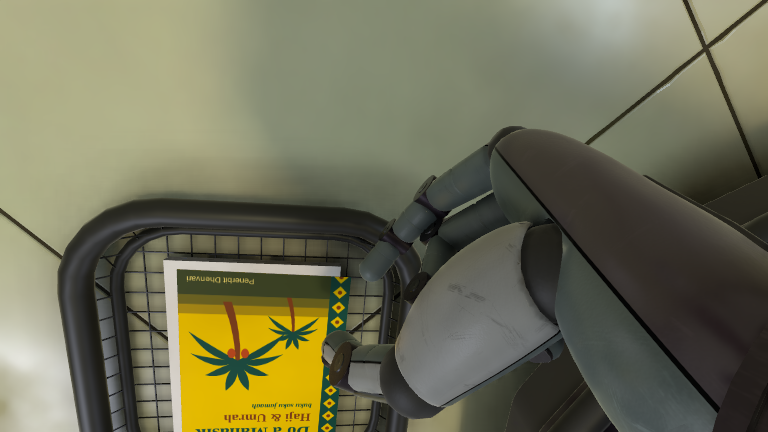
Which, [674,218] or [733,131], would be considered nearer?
[674,218]

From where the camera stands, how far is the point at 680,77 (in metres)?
0.25

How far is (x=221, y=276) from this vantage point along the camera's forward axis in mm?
233

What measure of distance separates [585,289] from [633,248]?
10 millimetres

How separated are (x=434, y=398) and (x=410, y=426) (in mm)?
240

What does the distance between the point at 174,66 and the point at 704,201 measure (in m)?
0.37

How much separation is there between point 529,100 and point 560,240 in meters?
0.19

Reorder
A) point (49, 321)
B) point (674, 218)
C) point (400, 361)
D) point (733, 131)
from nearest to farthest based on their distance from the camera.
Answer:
point (674, 218) → point (400, 361) → point (49, 321) → point (733, 131)

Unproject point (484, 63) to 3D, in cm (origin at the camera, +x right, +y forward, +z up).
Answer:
(6.2, 23.1, 9.4)

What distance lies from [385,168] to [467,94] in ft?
0.23

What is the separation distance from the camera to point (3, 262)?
22.4cm

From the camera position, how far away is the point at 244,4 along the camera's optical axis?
0.20m

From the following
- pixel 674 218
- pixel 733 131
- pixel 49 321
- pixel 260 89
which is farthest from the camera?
pixel 733 131

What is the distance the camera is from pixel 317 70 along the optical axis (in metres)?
0.22

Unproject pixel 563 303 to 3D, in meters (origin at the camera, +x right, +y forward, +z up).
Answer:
(0.034, 0.071, -0.017)

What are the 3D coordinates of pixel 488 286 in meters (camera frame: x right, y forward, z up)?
(0.023, 0.082, -0.015)

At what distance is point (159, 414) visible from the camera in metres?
0.27

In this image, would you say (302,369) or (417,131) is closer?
(417,131)

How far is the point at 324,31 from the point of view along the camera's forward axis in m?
0.21

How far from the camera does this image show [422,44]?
0.22 m

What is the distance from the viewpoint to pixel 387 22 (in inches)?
8.52

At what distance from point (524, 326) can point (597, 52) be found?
23.0cm
